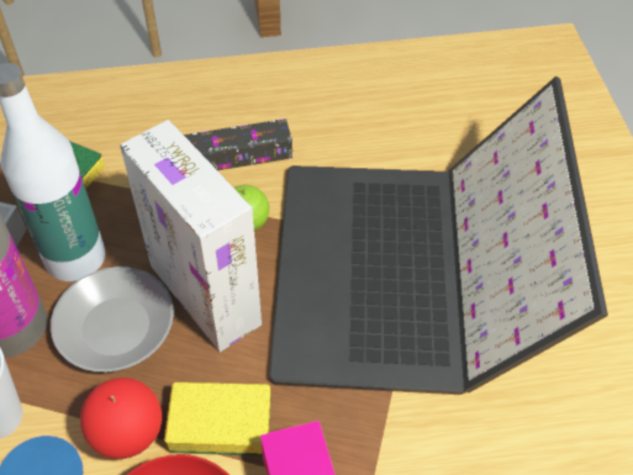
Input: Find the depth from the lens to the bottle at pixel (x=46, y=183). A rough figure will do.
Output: The depth is 85 centimeters.
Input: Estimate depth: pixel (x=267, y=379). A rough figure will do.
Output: Its depth is about 92 centimeters.
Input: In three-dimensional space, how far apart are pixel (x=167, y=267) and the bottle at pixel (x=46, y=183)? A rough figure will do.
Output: Straight line: 17 centimeters.
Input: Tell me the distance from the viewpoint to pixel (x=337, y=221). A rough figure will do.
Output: I'd say 104 centimeters.
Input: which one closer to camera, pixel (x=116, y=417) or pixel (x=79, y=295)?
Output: I'd say pixel (x=116, y=417).
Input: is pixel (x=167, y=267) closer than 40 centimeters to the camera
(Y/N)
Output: N.
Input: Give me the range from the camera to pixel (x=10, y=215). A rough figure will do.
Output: I'd estimate 99 centimeters.
